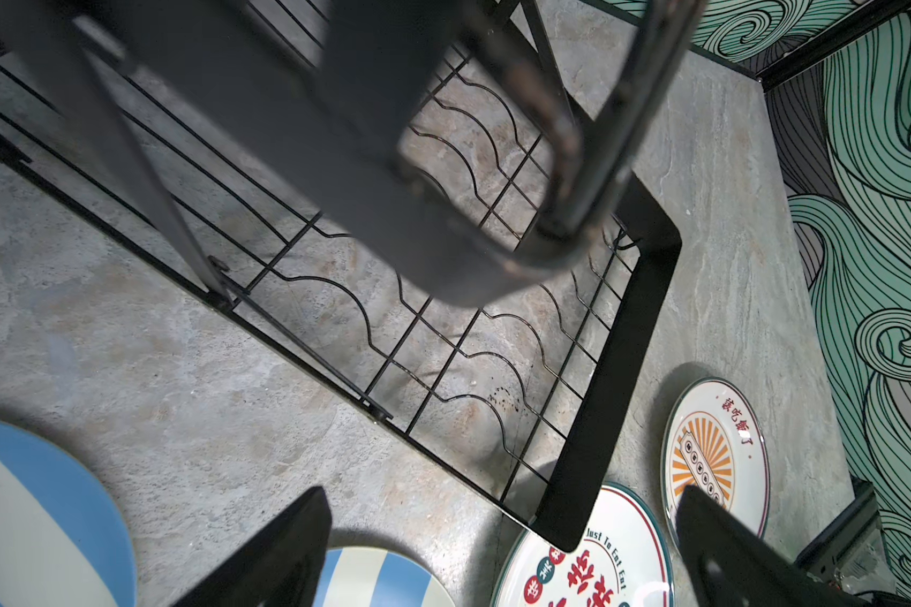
gripper axis vs the dish rack near x=501, y=387: inside 5 cm? (Y/N) Answer: N
I'd like the distance from the camera to the dish rack near x=501, y=387. Answer: 30 cm
How far is the round white teal-rimmed ceramic plate near x=712, y=454 from the end of the gripper fingers? Answer: 43 cm
